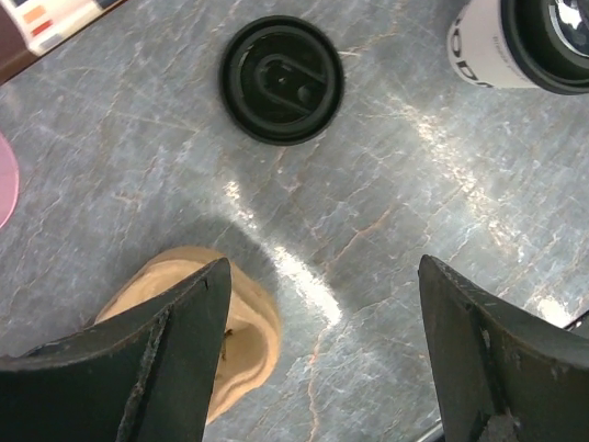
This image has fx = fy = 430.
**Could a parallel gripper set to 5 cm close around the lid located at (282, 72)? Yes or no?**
no

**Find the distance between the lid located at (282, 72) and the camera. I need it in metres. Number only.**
0.292

